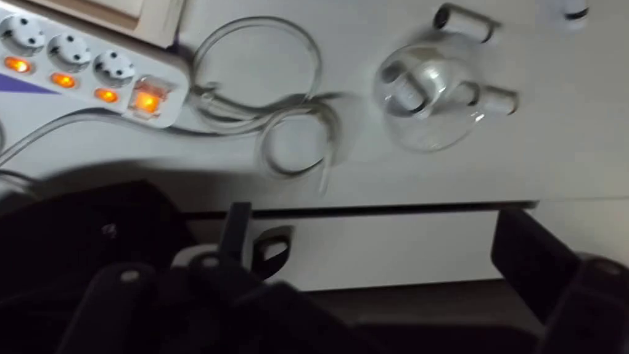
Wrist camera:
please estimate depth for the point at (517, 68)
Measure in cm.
57.6 cm

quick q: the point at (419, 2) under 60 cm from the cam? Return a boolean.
true

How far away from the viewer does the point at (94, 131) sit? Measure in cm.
51.7 cm

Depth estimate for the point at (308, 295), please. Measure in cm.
75.2 cm

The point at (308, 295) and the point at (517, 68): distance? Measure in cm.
45.9 cm

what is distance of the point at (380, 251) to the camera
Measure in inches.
28.5 in

